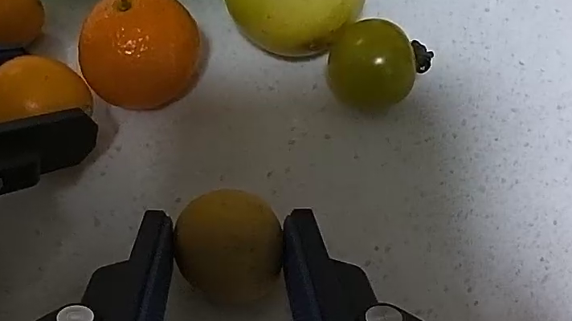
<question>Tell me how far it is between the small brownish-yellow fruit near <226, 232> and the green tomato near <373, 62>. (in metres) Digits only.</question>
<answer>0.067</answer>
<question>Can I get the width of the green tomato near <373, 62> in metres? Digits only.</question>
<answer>0.028</answer>
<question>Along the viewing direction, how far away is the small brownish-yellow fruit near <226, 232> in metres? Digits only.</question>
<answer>0.110</answer>
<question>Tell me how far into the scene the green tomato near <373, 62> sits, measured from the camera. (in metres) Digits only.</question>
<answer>0.141</answer>
